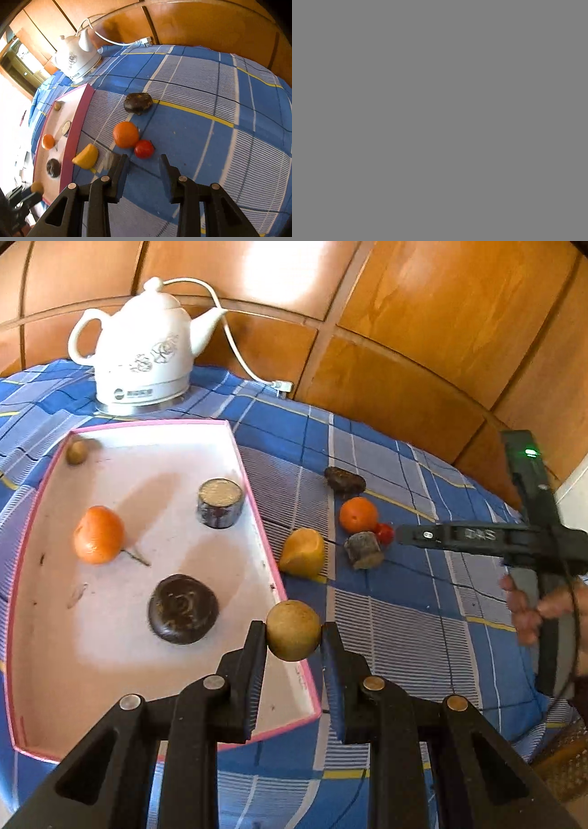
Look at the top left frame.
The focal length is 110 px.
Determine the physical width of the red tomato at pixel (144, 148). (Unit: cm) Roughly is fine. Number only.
3
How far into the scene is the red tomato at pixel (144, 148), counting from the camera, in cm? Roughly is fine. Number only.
14
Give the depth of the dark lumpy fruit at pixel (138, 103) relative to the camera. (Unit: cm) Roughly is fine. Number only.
17
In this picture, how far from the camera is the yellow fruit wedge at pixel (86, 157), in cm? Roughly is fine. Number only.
16
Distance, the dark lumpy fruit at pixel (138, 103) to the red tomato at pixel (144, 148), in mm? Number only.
69
